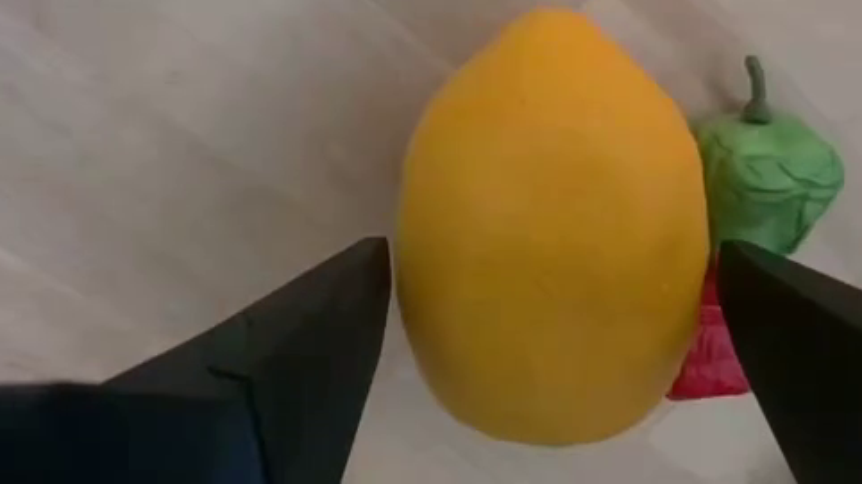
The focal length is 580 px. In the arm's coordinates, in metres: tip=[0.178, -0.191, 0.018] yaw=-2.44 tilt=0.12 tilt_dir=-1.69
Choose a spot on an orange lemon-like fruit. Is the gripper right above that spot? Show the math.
Orange lemon-like fruit: pixel (555, 200)
Where the gripper would land: (560, 263)
Offset right in the picture ≈ -0.006 m
Offset up in the picture ≈ 0.019 m
Picture right, in the arm's axes = (cos(yaw), sin(yaw)) = (cos(-2.44), sin(-2.44)) = (-0.764, -0.645)
Picture up, in the arm's axes = (-sin(yaw), cos(yaw)) = (0.645, -0.764)
Move = offset right · picture right + offset up · picture up = -0.006 · (-0.764, -0.645) + 0.019 · (0.645, -0.764) = (0.017, -0.011) m
New position = tip + move = (0.178, -0.191) + (0.017, -0.011) = (0.195, -0.202) m
Length of the move = √(0.017² + (-0.011)²) = 0.02025 m
Lined up (within 0.02 m)? 0.02025 ≥ 0.02, so no
